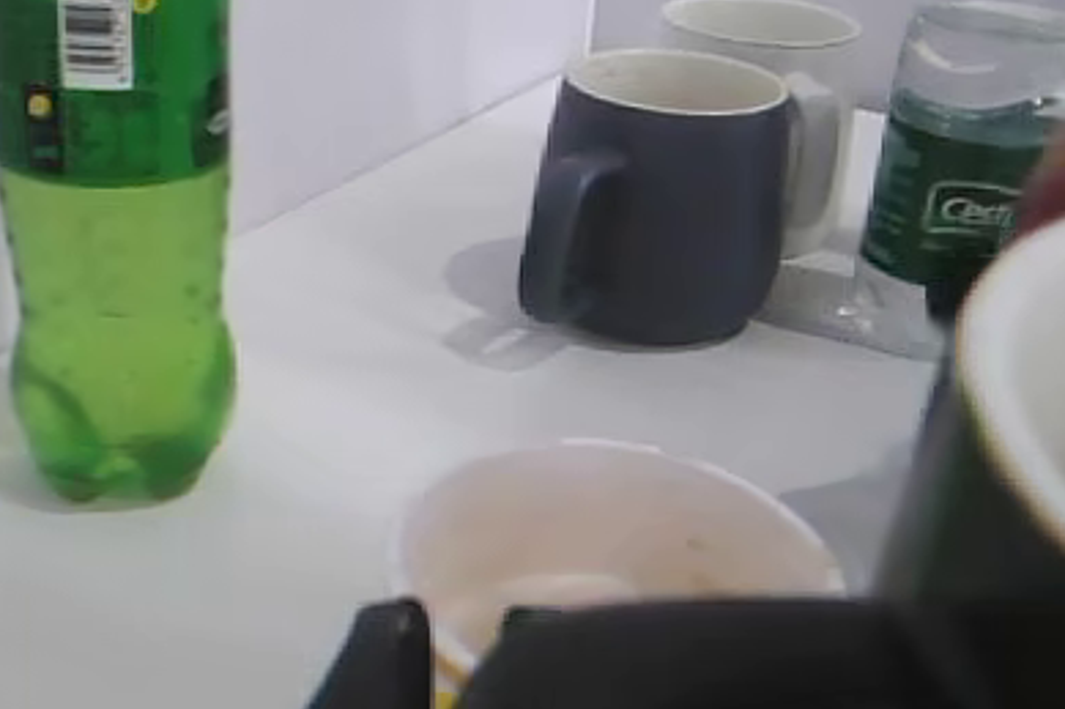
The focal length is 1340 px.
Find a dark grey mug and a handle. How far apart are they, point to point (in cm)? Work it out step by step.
Dark grey mug: at (677, 151), depth ≈ 43.7 cm
Handle: at (554, 291), depth ≈ 43.3 cm
Offset in the image plane ≈ 6.1 cm
Depth offset = 43.7 - 43.3 = 0.4 cm
Straight-line distance = sqrt(offset in the image plane^2 + depth offset^2) = sqrt(6.1^2 + 0.4^2) = 6.1 cm
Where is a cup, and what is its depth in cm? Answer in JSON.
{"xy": [792, 36], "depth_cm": 56.7}
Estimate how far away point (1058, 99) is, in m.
0.433
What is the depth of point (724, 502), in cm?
23.5
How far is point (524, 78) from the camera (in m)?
0.756
